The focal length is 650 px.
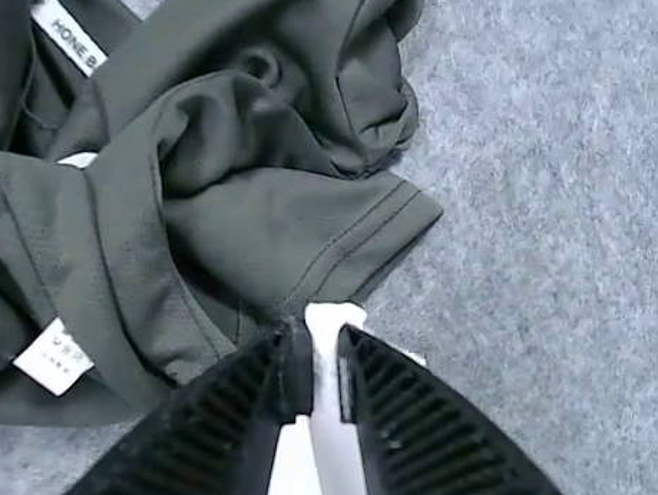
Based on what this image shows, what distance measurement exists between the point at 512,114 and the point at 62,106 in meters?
0.165

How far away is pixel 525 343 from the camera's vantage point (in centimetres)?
25.7

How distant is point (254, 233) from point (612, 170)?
16.1cm

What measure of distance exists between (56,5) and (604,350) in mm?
238

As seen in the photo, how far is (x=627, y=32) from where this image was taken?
0.273 m

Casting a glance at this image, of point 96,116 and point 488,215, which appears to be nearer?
point 96,116

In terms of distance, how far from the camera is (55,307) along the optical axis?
0.159 meters

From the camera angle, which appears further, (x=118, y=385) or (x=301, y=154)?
(x=301, y=154)

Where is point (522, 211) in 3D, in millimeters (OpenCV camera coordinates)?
(77, -14, 258)

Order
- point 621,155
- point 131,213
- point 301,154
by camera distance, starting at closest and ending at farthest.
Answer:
point 131,213 → point 301,154 → point 621,155

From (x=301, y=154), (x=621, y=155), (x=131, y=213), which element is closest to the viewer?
(x=131, y=213)

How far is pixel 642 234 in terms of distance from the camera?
27.5 cm

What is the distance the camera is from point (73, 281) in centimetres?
15.9

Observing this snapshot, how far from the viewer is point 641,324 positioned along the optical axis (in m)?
0.274

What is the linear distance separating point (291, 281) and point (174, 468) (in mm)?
118

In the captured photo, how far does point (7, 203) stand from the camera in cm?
15.4

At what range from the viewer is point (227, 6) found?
0.181m

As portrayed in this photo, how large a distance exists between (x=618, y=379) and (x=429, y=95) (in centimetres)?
14.0

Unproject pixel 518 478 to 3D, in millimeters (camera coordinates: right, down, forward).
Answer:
(25, 30, 85)

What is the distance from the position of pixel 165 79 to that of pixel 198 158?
24 mm

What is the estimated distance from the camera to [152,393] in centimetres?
17.8

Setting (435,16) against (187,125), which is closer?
(187,125)

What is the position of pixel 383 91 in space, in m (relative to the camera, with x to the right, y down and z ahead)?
(0.018, -0.050, 0.208)
